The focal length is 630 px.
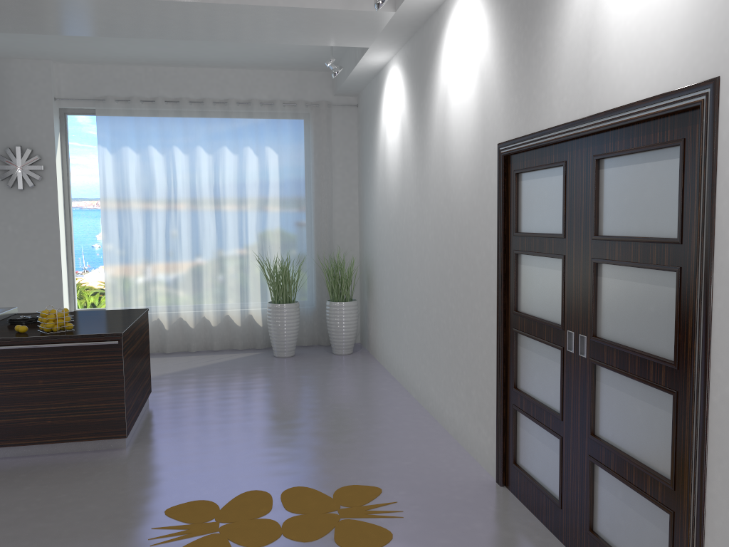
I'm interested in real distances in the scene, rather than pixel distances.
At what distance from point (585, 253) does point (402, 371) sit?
11.6ft

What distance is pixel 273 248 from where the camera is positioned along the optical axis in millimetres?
8005

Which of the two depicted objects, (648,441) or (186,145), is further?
(186,145)

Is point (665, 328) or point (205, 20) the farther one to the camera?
point (205, 20)

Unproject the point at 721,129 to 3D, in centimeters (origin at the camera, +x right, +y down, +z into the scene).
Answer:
(113, -46, 201)

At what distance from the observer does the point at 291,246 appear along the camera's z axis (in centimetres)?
806

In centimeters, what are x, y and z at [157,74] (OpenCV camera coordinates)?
(-250, -241, 763)

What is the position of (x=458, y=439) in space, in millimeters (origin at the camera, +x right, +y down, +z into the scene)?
(682, 1206, 4601)

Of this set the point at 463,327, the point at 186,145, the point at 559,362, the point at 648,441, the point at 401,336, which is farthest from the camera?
the point at 186,145

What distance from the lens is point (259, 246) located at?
7915 mm

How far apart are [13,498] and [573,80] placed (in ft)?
12.7

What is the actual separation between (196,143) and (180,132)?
0.23m

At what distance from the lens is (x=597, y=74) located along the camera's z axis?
106 inches

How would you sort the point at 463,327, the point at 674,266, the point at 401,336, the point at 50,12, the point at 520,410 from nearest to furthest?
the point at 674,266
the point at 520,410
the point at 463,327
the point at 50,12
the point at 401,336

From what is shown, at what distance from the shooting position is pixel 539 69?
10.5ft

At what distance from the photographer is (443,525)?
3347 millimetres

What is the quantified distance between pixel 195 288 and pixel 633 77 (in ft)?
20.7

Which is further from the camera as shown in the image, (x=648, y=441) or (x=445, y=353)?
(x=445, y=353)

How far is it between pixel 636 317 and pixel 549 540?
1.35 m

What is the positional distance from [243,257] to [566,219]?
5.51 m

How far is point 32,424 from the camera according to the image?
14.4 feet

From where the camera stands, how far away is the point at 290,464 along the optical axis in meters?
4.22

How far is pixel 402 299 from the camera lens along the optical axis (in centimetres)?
609
